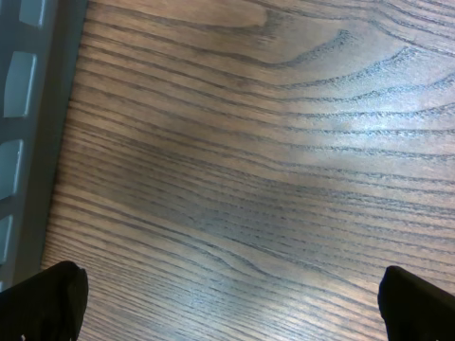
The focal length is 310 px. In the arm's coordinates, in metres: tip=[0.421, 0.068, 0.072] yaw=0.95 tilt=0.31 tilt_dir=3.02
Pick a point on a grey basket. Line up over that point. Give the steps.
Grey basket: at (1, 43)
Where the gripper would land: (248, 207)
Error right in the picture ≈ -0.080 m
Error up in the picture ≈ 0.073 m
Picture right, in the arm's axes = (cos(yaw), sin(yaw)) = (cos(0.95), sin(0.95)) = (0.582, 0.813)
Picture up, in the arm's axes = (-sin(yaw), cos(yaw)) = (-0.813, 0.582)
Move = error right × picture right + error up × picture up = -0.080 × (0.582, 0.813) + 0.073 × (-0.813, 0.582) = (-0.106, -0.023) m
Goal = tip + move = (0.421, 0.068) + (-0.106, -0.023) = (0.315, 0.045) m
Distance to move = √((-0.106)² + (-0.023)²) = 0.108 m
Lined up before moving (within 0.02 m)? 0.108 ≥ 0.02, so no
